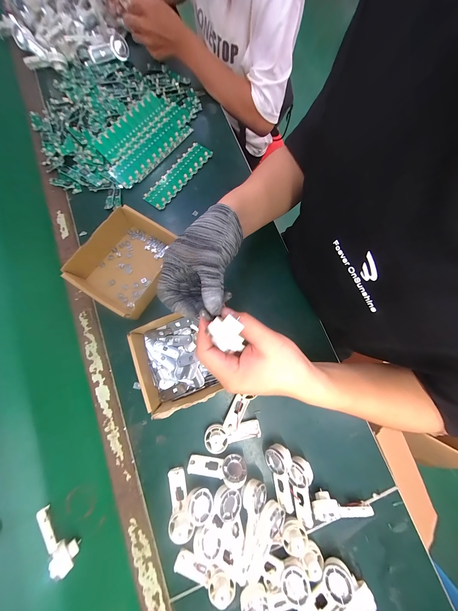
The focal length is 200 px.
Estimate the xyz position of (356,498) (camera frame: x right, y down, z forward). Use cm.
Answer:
(21.1, 32.0, 33.4)

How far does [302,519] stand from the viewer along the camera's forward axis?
0.31 meters

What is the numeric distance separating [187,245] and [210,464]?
0.34 meters

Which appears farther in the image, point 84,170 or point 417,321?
point 84,170

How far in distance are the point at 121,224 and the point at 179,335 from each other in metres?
0.24

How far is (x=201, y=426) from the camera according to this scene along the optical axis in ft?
1.18

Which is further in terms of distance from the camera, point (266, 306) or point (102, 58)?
point (102, 58)

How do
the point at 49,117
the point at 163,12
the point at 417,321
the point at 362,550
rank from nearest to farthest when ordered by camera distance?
the point at 417,321
the point at 362,550
the point at 163,12
the point at 49,117

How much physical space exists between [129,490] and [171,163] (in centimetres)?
62.8

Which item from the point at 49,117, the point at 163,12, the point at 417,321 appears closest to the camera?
the point at 417,321

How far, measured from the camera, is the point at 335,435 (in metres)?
0.36

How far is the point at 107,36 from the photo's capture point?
0.45 metres

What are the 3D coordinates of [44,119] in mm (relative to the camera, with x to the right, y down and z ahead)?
(-393, -396, 428)

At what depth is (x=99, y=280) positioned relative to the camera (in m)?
0.38

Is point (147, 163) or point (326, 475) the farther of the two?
point (147, 163)

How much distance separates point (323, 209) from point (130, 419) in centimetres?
47.1

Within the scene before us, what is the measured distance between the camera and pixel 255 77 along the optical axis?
443 mm

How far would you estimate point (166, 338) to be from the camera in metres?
0.37

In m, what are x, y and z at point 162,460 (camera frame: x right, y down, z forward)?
(-0.111, 0.260, 0.337)

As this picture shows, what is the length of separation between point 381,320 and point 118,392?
419mm

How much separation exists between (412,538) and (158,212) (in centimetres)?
72.7

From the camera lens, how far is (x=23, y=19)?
43.9 cm

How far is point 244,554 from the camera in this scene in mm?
296
